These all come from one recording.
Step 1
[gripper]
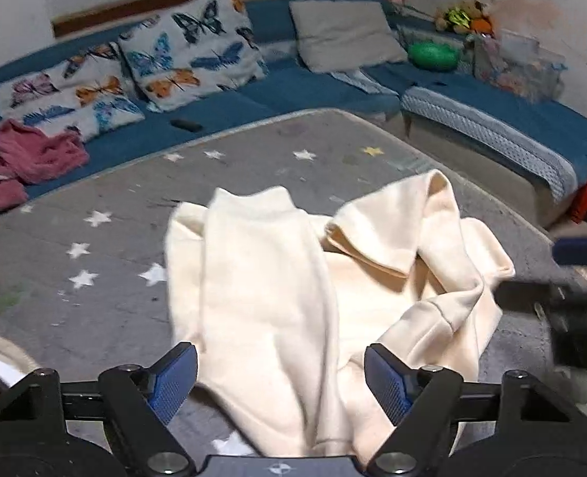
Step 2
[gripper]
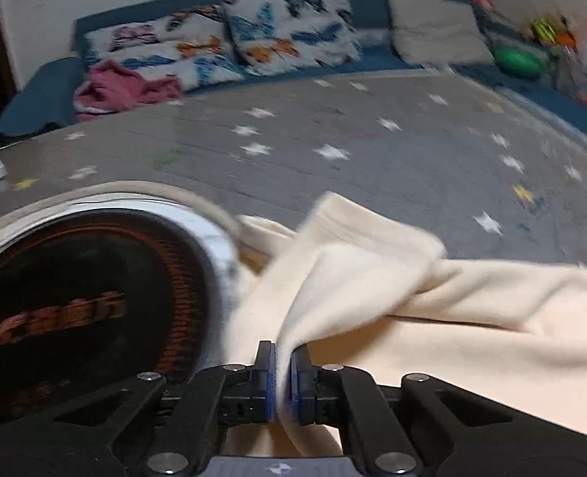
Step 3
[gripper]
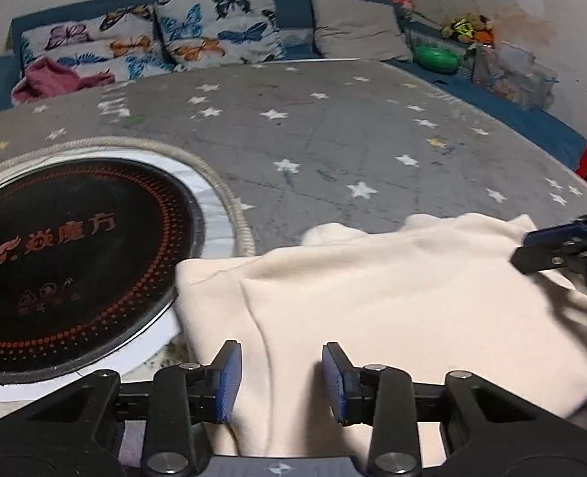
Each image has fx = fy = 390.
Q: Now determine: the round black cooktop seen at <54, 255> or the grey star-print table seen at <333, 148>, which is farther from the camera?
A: The grey star-print table.
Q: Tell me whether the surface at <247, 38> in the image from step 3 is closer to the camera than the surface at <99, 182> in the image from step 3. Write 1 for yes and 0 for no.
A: 0
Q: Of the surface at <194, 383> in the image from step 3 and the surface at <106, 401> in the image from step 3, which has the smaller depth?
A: The surface at <106, 401> in the image from step 3.
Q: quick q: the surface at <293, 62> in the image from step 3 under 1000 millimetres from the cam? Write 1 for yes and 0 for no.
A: 1
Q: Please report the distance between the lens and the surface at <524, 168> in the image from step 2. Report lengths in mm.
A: 362 millimetres.
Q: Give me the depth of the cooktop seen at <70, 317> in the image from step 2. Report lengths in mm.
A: 224 millimetres.
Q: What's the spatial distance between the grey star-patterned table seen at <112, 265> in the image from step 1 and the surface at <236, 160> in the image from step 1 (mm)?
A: 206 millimetres.
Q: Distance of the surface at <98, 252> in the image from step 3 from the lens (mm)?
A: 244 millimetres.
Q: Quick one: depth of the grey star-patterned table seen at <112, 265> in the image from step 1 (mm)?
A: 332 millimetres.
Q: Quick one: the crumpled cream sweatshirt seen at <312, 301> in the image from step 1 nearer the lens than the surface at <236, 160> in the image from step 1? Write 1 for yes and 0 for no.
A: 1
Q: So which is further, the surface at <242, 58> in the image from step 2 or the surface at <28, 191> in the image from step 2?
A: The surface at <242, 58> in the image from step 2.
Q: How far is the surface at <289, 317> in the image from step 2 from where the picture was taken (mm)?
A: 175 millimetres.
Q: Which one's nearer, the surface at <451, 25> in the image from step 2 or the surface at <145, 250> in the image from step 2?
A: The surface at <145, 250> in the image from step 2.
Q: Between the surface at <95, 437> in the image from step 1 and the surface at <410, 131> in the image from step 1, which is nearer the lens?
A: The surface at <95, 437> in the image from step 1.
